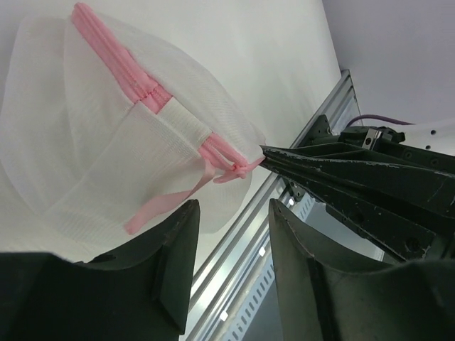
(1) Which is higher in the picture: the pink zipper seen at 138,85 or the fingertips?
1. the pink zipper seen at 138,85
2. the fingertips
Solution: 1.
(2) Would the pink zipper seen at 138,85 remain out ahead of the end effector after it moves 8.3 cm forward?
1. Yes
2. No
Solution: 2.
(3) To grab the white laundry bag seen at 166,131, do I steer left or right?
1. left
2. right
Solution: 1.
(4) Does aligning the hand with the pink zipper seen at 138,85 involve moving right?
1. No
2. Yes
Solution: 1.
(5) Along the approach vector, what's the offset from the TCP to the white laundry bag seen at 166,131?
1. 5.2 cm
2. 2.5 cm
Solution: 2.
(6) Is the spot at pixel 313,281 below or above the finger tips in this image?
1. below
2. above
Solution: 1.
